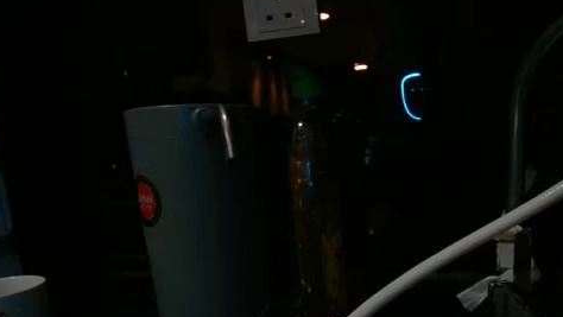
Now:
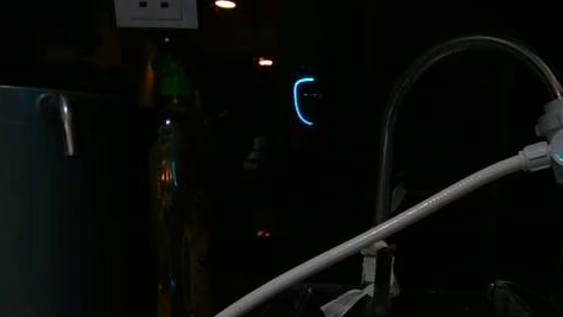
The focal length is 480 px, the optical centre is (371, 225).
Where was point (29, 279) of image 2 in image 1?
[193, 277]
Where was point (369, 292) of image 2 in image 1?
[509, 278]
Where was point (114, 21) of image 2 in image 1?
[246, 38]
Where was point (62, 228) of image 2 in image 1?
[217, 230]
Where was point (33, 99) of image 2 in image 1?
[190, 114]
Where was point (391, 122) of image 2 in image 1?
[520, 100]
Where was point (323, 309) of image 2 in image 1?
[460, 297]
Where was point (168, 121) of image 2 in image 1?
[300, 124]
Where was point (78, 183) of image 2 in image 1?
[228, 188]
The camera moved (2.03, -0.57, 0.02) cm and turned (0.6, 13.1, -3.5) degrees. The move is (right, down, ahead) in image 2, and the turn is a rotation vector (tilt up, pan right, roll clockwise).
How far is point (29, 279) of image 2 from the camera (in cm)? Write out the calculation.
Same point in image 1: (193, 277)
Lens distortion: too large to triangulate
Estimated depth ~ 38.8 cm
